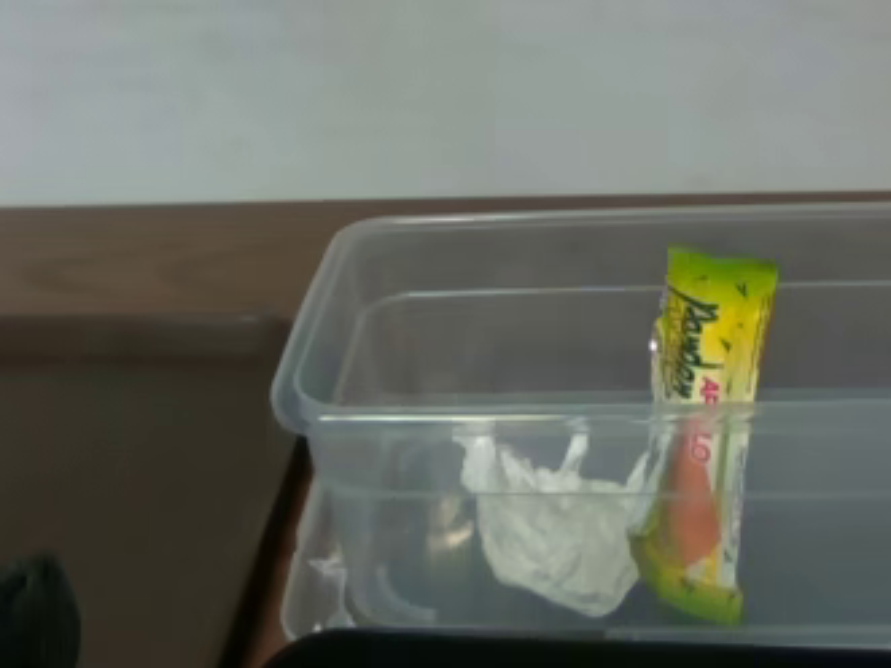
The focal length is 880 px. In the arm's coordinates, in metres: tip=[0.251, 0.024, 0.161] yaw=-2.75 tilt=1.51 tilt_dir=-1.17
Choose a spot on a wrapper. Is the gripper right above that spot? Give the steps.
Wrapper: at (714, 429)
Spot straight below the gripper: below the image
Gap right in the image: about 0.056 m
Gap up in the image: about 0.127 m
Image right, in the arm's axes = (cos(yaw), sin(yaw)) = (cos(-2.75), sin(-2.75)) = (-0.924, -0.382)
Image up, in the arm's axes = (-sin(yaw), cos(yaw)) = (0.382, -0.924)
Move = gap right * image right + gap up * image up = 0.056 * (-0.924, -0.382) + 0.127 * (0.382, -0.924) = (-0.003, -0.139) m
Target = tip + move = (0.251, 0.024) + (-0.003, -0.139) = (0.248, -0.115) m
Length of the move = sqrt((-0.003)^2 + (-0.139)^2) = 0.139 m
Lined up (within 0.02 m)? 0.139 >= 0.02, so no
